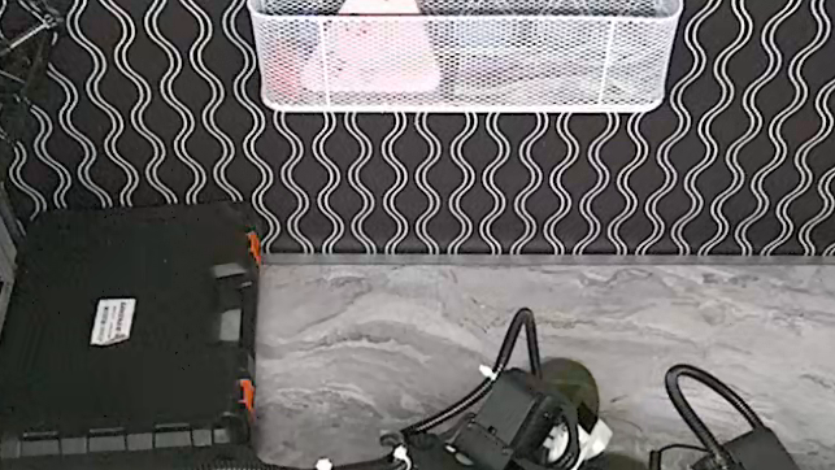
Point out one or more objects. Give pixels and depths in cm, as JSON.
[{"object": "black tool case", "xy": [129, 343], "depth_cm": 105.9}, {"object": "white wire basket", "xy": [316, 55], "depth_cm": 89.7}, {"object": "pink triangle card", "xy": [370, 47], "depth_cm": 88.4}]
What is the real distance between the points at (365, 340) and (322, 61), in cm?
35.7
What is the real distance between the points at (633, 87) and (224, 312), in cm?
53.4
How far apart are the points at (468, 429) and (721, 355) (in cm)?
47.1
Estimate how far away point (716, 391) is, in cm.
83.1
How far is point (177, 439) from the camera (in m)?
0.97
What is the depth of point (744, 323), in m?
1.18
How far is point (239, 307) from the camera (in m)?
1.12
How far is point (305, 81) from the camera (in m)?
0.92
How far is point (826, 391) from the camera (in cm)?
111.1
